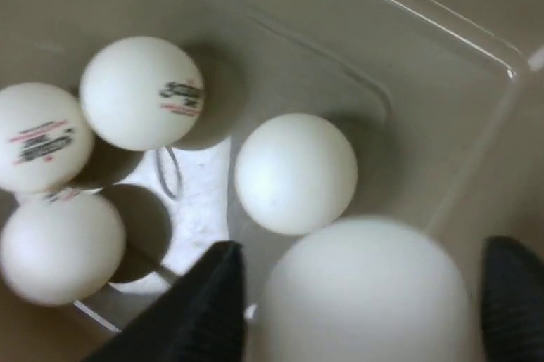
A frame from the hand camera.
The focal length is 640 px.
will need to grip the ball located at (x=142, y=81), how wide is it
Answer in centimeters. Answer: Somewhere near 4.0 centimeters.
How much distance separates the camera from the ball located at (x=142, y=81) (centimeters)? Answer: Maybe 21.0 centimeters.
